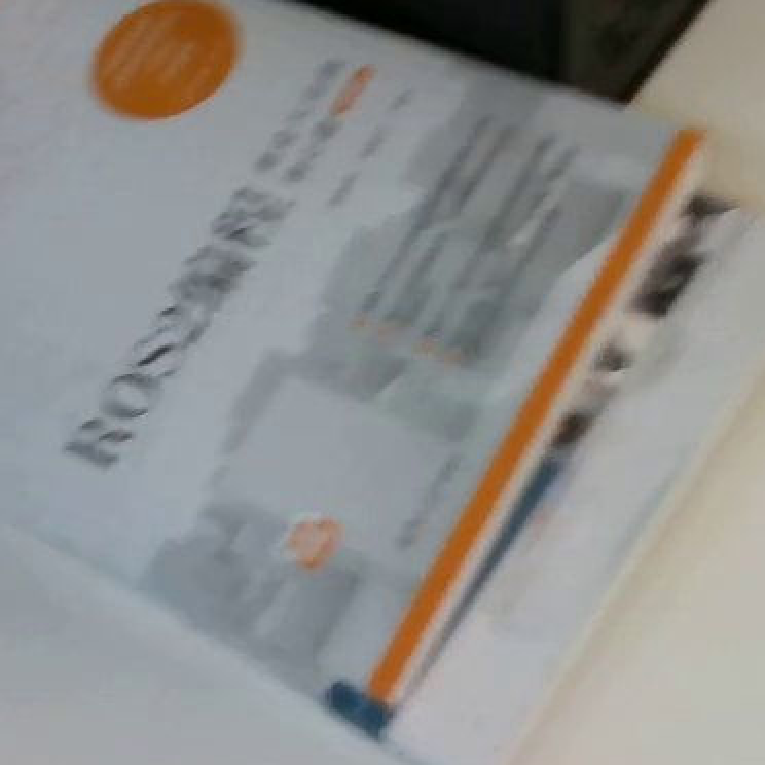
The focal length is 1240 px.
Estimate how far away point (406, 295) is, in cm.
37.2
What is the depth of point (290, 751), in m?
0.367
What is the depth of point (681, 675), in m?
0.361
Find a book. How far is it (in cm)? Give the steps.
Pixel: (249, 293)
Edges: (102, 570), (350, 23)
Apparent size = √((350 - 102)² + (570 - 23)²) = 601 px
Actual size ≈ 19.7 cm
Distance = focal length × actual size / apparent size = 1240 × 19.7 / 601 = 40.6 cm
